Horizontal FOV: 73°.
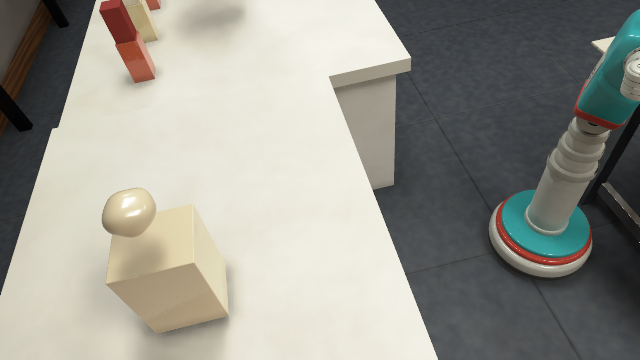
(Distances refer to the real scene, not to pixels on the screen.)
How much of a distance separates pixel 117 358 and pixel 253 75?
3.544ft

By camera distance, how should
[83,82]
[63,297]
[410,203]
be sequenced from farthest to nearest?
[410,203] > [83,82] > [63,297]

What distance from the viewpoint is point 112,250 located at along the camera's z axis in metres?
0.813

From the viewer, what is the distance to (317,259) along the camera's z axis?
1.025m

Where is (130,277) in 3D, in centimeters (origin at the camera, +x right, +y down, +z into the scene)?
(-33.6, 17.3, 77.0)

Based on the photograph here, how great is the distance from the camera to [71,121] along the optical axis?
62.74 inches

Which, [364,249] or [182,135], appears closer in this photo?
[364,249]

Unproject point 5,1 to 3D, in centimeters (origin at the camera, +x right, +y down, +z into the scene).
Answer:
(-252.2, -143.1, 347.7)

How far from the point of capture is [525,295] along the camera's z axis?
5.806 feet

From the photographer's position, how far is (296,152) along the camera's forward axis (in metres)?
1.268

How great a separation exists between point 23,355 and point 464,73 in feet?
8.574

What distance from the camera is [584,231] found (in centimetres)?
174.0

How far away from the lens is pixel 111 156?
135.0cm

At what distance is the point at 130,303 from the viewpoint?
82.9cm

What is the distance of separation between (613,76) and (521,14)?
2238 mm

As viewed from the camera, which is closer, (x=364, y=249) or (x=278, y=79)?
(x=364, y=249)

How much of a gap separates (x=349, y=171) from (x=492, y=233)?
3.196ft

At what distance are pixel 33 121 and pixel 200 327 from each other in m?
2.716

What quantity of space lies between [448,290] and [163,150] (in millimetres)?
1260

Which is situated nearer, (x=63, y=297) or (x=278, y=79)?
(x=63, y=297)

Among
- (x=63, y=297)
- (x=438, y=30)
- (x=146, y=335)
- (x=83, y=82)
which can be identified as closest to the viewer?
(x=146, y=335)

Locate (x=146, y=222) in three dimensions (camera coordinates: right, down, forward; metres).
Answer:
(-0.291, 0.071, 0.727)

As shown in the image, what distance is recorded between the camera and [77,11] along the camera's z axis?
3994 millimetres
